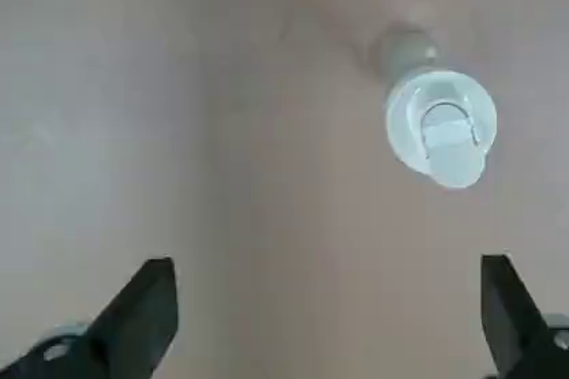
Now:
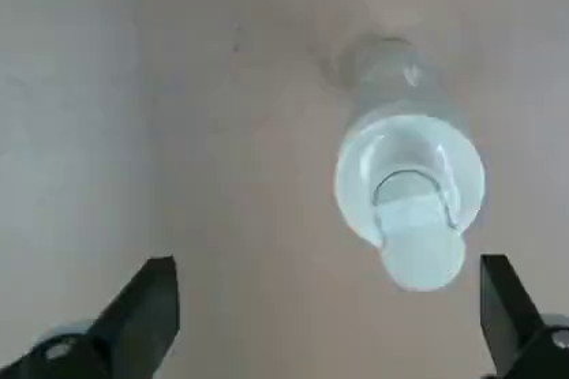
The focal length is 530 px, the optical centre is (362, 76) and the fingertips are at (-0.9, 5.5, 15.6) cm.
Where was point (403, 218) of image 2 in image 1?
[442, 137]
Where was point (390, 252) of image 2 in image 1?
[433, 161]
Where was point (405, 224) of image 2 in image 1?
[444, 141]
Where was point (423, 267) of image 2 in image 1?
[456, 172]
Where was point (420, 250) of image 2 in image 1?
[454, 160]
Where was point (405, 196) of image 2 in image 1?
[442, 122]
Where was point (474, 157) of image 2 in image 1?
[490, 105]
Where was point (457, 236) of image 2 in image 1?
[480, 153]
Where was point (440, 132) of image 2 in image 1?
[464, 83]
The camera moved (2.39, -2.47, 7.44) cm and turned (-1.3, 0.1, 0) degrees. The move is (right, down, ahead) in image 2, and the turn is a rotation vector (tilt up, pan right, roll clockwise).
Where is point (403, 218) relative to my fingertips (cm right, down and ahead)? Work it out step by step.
Match in image 1: (442, 137)
Lens distortion: small
Corrected for the turn = (442, 137) rotated by (1.3, -0.1, 0) degrees = (441, 125)
Parallax in y = 125 - 218 = -93 px
Pixels from centre = 125 - 76 = 49 px
Depth = (focal length · move down - pixels from centre · move ahead) / parallax = (530 · (-2.47) - 49 · 7.44) / (-93) = (-1309.1 - 364.56) / (-93) = -1673.66 / (-93) = 18.0 cm
Right of the camera = (x - centre x) · depth / focal length = (403 - 362) · 18.0 / 530 = 1.4 cm
Down from the camera = (y - centre y) · depth / focal length = (218 - 76) · 18.0 / 530 = 4.8 cm
Offset = (right, down, depth) - fingertips = (1.4, 4.8, 18.0) - (-0.9, 5.5, 15.6) = (2.3, -0.7, 2.4) cm
Between the fingers? no
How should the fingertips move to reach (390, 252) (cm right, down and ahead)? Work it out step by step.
Match in image 1: (433, 161)
Lens distortion: small
Corrected for the turn = (433, 161) rotated by (1.3, -0.1, 0) degrees = (432, 149)
Parallax in y = 149 - 252 = -103 px
Pixels from centre = 149 - 76 = 73 px
Depth = (focal length · move down - pixels from centre · move ahead) / parallax = (530 · (-2.47) - 73 · 7.44) / (-103) = (-1309.1 - 543.12) / (-103) = -1852.22 / (-103) = 18.0 cm
Right of the camera = (x - centre x) · depth / focal length = (390 - 362) · 18.0 / 530 = 1.0 cm
Down from the camera = (y - centre y) · depth / focal length = (252 - 76) · 18.0 / 530 = 6.0 cm
Offset = (right, down, depth) - fingertips = (1.0, 6.0, 18.0) - (-0.9, 5.5, 15.6) = (1.9, 0.5, 2.4) cm
Between the fingers? no
